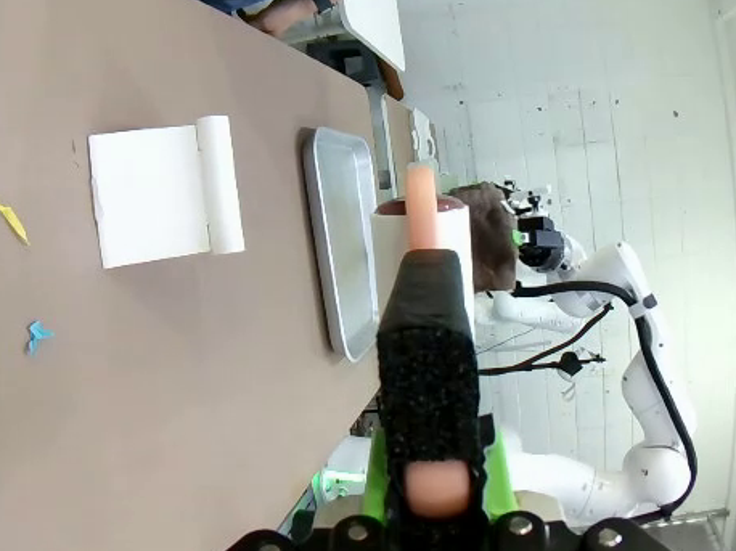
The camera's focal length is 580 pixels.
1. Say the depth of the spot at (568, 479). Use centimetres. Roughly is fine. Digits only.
99
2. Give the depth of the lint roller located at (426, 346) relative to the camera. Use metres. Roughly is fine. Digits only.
0.10
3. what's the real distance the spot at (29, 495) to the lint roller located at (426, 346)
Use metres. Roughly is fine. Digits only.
0.34
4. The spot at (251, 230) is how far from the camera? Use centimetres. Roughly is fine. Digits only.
66
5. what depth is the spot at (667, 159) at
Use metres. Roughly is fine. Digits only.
3.21
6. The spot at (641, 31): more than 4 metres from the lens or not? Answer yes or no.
No
